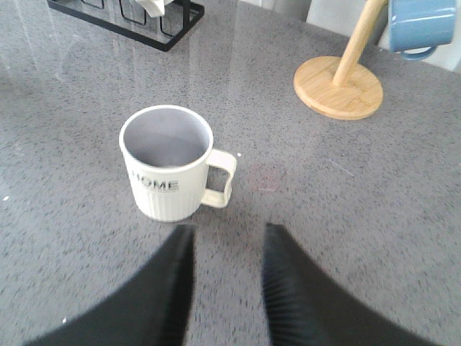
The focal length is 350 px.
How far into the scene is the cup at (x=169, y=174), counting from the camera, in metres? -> Roughly 0.299 meters
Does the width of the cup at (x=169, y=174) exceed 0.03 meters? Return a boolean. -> True
